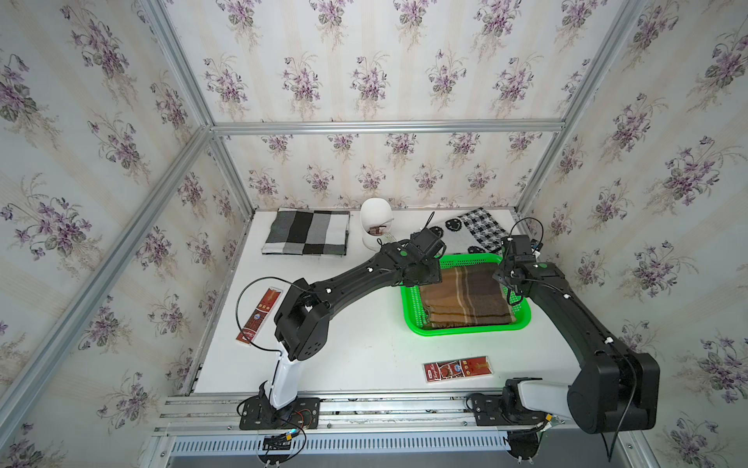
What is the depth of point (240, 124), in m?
0.965
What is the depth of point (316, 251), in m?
1.066
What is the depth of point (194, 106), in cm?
88.3
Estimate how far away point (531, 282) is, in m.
0.578
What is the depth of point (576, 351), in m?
0.471
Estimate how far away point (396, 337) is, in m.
0.882
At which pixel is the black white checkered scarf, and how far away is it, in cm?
(293, 231), 112.2 cm
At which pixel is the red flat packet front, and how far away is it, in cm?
(476, 366), 80.9 cm
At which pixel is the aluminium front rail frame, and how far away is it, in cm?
(399, 430), 73.1 cm
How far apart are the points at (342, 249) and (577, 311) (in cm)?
74.4
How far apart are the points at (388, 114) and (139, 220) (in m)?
0.766
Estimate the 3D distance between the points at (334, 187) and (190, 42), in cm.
62.1
